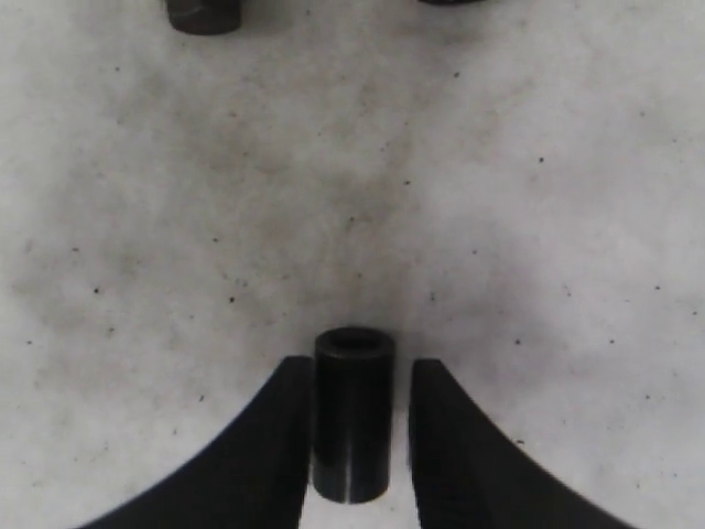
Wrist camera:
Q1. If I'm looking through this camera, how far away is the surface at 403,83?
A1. 4.6 inches

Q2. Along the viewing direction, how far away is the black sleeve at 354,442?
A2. 4.4 inches

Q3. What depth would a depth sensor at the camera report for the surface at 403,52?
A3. 4.6 inches

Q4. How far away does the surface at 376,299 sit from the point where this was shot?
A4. 5.0 inches

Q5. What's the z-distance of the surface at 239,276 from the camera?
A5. 5.0 inches

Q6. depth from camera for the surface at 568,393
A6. 5.1 inches

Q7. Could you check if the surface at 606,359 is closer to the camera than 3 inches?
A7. No

